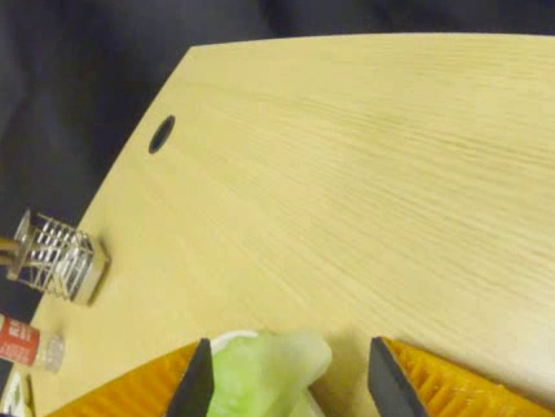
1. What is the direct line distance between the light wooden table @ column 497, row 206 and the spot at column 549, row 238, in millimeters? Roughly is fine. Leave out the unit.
27
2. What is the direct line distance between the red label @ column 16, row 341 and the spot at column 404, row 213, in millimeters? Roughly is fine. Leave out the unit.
475
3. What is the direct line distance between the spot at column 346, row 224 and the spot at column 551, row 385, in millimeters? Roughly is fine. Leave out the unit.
128
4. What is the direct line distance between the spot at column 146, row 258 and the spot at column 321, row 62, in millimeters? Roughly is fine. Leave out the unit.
245
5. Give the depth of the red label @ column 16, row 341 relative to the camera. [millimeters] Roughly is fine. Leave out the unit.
405
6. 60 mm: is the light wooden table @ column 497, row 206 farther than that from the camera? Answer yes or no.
yes
